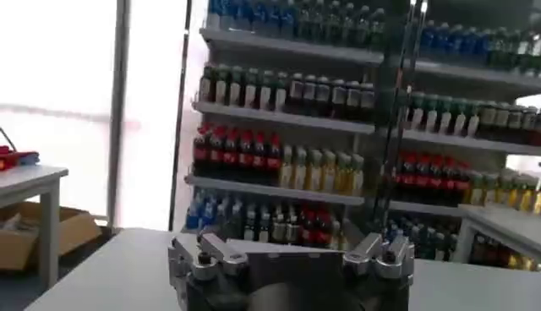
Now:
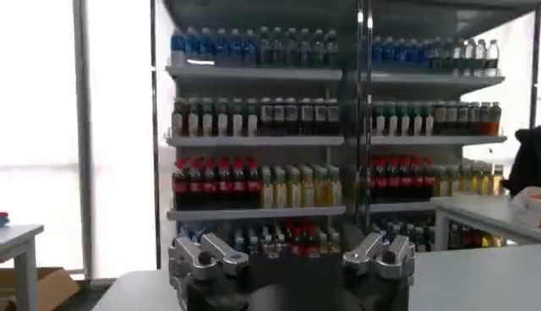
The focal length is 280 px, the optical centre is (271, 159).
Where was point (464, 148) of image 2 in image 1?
[509, 157]
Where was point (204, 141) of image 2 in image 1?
[229, 110]
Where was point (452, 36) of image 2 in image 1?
[521, 28]
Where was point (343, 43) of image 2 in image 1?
[390, 24]
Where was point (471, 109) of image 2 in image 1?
[526, 115]
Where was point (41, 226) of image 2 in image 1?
[66, 170]
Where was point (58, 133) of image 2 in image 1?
[95, 85]
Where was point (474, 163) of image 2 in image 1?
[517, 175]
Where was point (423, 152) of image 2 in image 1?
[460, 154]
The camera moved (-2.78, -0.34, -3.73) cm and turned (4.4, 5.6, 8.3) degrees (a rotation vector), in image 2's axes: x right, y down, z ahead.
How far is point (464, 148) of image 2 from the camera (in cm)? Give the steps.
In image 1: (509, 157)
Lens distortion: small
Corrected for the turn = (509, 157) rotated by (-4.4, -5.6, -8.3) degrees = (464, 148)
Parallax in x = 464 - 464 = 0 px, too small to triangulate
Depth ≈ 191.8 cm
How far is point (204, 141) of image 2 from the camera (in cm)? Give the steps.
In image 1: (229, 110)
Lens distortion: small
Corrected for the turn = (229, 110) rotated by (-4.4, -5.6, -8.3) degrees = (196, 140)
Parallax in x = 196 - 204 = -8 px, too small to triangulate
Depth ≈ 134.8 cm
